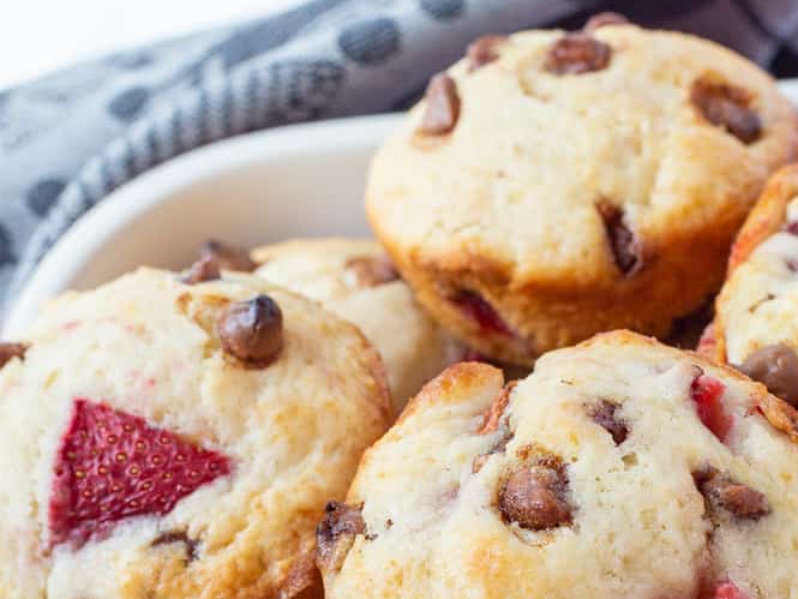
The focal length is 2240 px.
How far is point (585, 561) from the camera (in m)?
0.30
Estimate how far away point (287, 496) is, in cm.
33.4
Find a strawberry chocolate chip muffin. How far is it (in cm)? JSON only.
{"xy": [586, 589], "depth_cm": 29.6}
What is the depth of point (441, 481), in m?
0.31
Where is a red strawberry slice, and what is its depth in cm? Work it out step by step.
Pixel: (121, 472)
Opposite edges: (51, 490), (223, 454)
Size in pixels = sqrt((223 - 51)**2 + (490 - 454)**2) = 176 px
Physical size ~ 2.6 cm
Distance from the camera = focal length * physical size / size in pixels = 2240 * 2.6 / 176 = 33.1 cm
